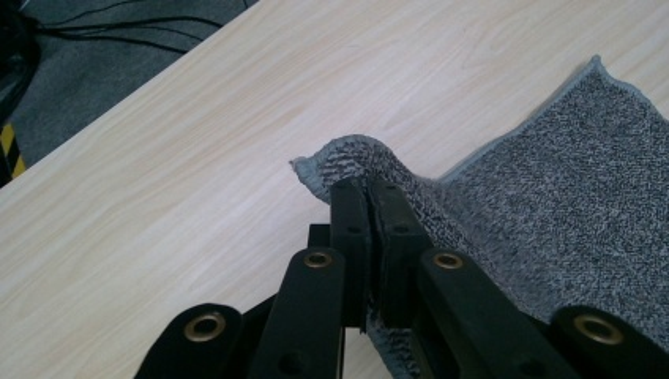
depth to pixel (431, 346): 0.069 meters
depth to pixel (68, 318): 0.246 meters
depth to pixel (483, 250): 0.211 meters
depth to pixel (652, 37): 0.234 meters
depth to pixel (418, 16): 0.270 meters
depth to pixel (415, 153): 0.237 meters
